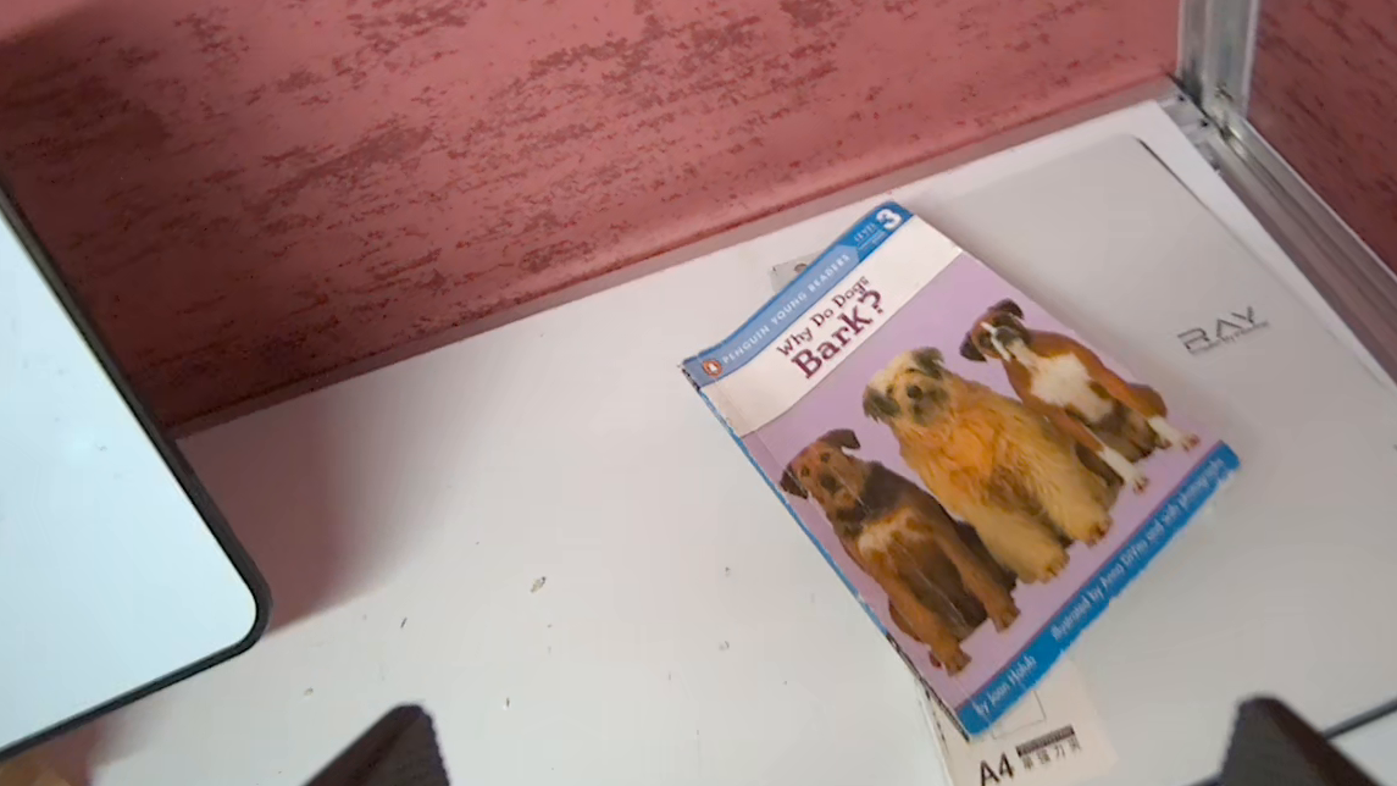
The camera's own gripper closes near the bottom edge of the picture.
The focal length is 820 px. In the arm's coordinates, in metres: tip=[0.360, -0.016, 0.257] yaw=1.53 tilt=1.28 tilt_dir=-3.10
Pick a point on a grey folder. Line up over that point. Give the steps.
Grey folder: at (1350, 481)
Going straight down, the gripper lands: below the image
Error right in the image: about 0.154 m
Error up in the image: about 0.156 m
Image right, in the arm's axes = (cos(yaw), sin(yaw)) = (cos(1.53), sin(1.53)) = (0.041, 0.999)
Image up, in the arm's axes = (-sin(yaw), cos(yaw)) = (-0.999, 0.041)
Move = error right * image right + error up * image up = 0.154 * (0.041, 0.999) + 0.156 * (-0.999, 0.041) = (-0.150, 0.160) m
Goal = tip + move = (0.360, -0.016) + (-0.150, 0.160) = (0.210, 0.144) m
Distance to move = sqrt((-0.150)^2 + 0.160^2) = 0.219 m
Lined up before the move (within 0.02 m)? 0.219 >= 0.02, so no
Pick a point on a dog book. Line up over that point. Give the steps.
Dog book: at (959, 457)
Going straight down, the gripper lands: below the image
Error right in the image: about 0.002 m
Error up in the image: about 0.182 m
Image right, in the arm's axes = (cos(yaw), sin(yaw)) = (cos(1.53), sin(1.53)) = (0.041, 0.999)
Image up, in the arm's axes = (-sin(yaw), cos(yaw)) = (-0.999, 0.041)
Move = error right * image right + error up * image up = 0.002 * (0.041, 0.999) + 0.182 * (-0.999, 0.041) = (-0.182, 0.009) m
Goal = tip + move = (0.360, -0.016) + (-0.182, 0.009) = (0.178, -0.007) m
Distance to move = sqrt((-0.182)^2 + 0.009^2) = 0.182 m
Lined up before the move (within 0.02 m)? 0.182 >= 0.02, so no
